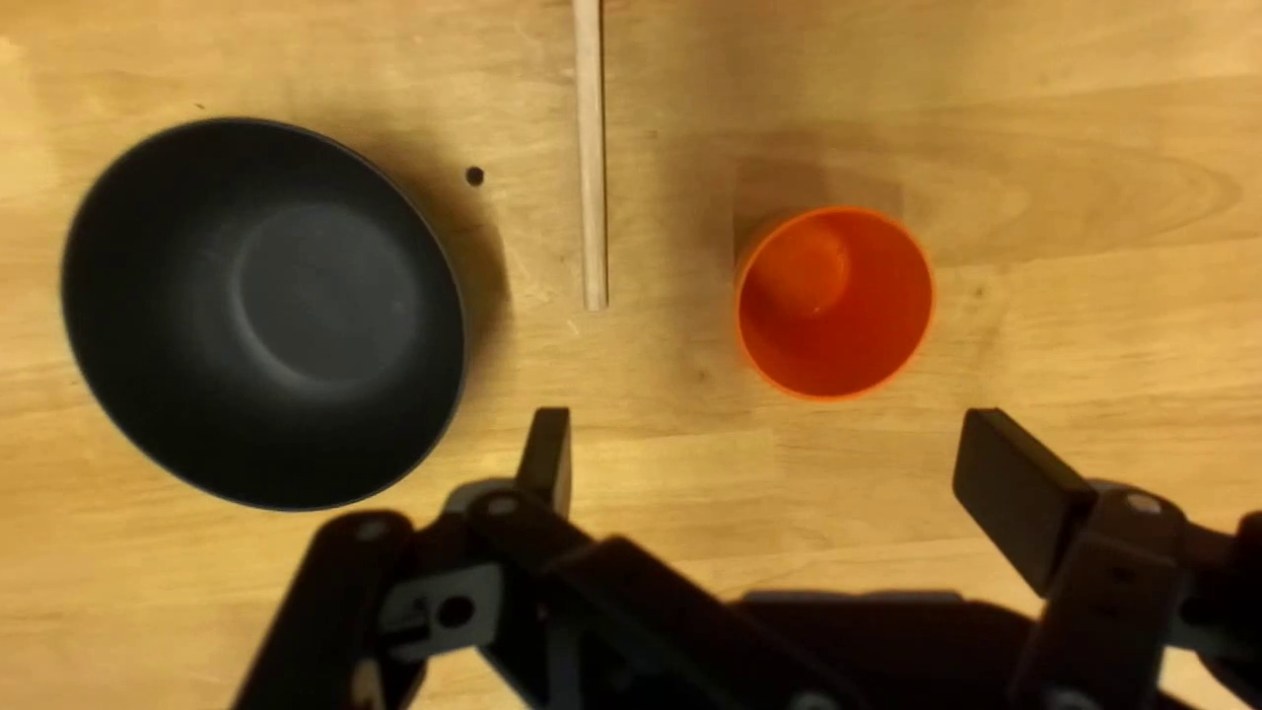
the black bowl width (m) = 0.166
camera-to-black bowl distance (m) = 0.367
point-to-point distance the orange cup seen at (838, 306)–the black bowl seen at (265, 317) (m) = 0.285
the orange cup range from camera (m) = 0.346
